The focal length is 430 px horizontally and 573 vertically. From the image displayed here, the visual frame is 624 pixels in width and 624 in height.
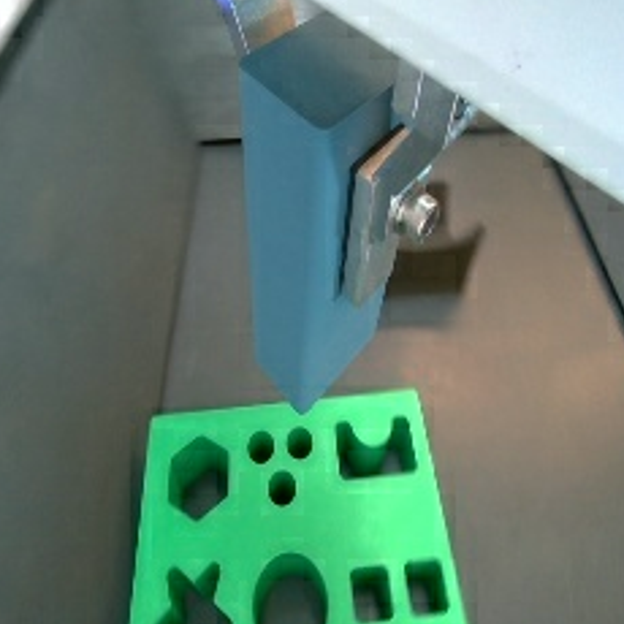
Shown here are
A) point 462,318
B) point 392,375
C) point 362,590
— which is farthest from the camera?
point 462,318

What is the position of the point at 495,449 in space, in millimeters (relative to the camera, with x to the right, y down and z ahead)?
(171, 96, 400)

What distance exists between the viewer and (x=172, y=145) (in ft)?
1.83

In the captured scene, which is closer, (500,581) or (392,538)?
(392,538)

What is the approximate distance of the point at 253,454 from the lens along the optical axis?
36.0cm

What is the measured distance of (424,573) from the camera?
32.2 centimetres

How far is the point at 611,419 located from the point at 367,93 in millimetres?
427

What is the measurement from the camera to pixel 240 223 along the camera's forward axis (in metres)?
0.54

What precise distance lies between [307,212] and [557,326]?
1.440ft

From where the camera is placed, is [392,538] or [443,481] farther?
[443,481]

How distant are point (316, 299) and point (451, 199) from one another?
47.8 centimetres

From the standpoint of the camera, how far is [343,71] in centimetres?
11.1

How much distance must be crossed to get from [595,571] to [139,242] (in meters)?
0.48

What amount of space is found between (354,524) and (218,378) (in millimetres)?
185

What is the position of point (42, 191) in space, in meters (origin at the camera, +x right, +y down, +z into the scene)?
(-0.251, -0.084, 0.384)

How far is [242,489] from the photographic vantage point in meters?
0.33

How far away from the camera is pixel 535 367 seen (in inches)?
17.39

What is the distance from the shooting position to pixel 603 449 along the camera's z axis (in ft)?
1.31

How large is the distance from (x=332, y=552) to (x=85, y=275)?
0.951 feet

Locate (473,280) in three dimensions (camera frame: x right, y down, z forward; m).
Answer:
(0.186, -0.027, 0.497)

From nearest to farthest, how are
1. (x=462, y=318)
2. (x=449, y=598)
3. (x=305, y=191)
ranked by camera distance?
(x=305, y=191) → (x=449, y=598) → (x=462, y=318)

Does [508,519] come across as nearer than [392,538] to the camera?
No

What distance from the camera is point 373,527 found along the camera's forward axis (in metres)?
0.32
